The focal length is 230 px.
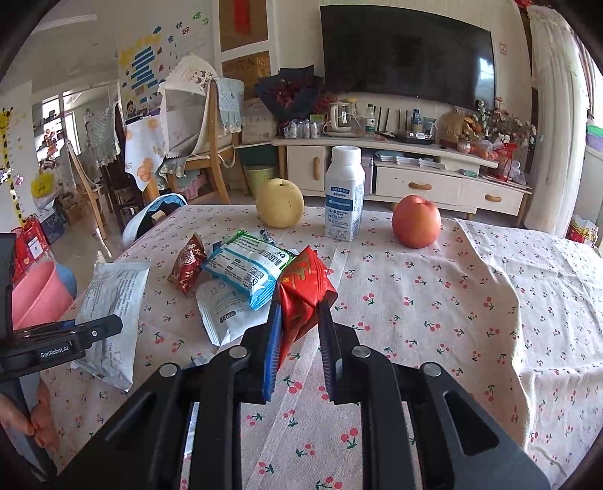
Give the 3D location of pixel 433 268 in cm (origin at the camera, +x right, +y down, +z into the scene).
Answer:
(17.3, 2.6, 27.2)

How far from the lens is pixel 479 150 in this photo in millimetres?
1021

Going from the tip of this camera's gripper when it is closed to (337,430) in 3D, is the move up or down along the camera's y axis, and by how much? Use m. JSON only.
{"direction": "down", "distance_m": 0.098}

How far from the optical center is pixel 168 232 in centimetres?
40.3

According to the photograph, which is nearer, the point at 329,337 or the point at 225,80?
the point at 329,337

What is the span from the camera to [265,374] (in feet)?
0.221

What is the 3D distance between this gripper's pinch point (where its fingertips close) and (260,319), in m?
0.097

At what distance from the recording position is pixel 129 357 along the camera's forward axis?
0.152 m

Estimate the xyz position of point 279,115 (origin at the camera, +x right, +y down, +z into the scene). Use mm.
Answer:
(-150, -849, 1294)

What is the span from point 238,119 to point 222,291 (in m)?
1.421

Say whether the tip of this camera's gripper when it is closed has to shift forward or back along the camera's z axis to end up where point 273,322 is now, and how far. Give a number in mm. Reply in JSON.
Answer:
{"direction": "back", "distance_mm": 36}

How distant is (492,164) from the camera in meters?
0.985

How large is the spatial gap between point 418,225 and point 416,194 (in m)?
1.122

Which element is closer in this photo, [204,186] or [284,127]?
[284,127]

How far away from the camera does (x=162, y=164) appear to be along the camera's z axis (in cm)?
123.3

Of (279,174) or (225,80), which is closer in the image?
(225,80)

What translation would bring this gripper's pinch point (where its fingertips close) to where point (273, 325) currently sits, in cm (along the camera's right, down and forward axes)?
(-1.3, -0.5, -3.8)

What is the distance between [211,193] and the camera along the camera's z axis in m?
1.805

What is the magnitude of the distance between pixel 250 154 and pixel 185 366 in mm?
1524

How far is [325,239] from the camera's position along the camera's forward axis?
1.151 ft

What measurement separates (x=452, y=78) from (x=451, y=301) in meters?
1.613

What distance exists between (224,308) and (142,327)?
0.375ft

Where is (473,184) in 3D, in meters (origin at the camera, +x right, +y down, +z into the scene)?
(1.036, -0.398, 1.092)

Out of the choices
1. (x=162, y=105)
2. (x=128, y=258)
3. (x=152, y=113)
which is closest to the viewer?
(x=128, y=258)

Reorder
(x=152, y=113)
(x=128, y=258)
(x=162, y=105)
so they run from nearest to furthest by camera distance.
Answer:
(x=128, y=258) → (x=162, y=105) → (x=152, y=113)

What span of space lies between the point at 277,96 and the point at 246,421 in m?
1.507

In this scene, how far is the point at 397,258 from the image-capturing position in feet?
0.973
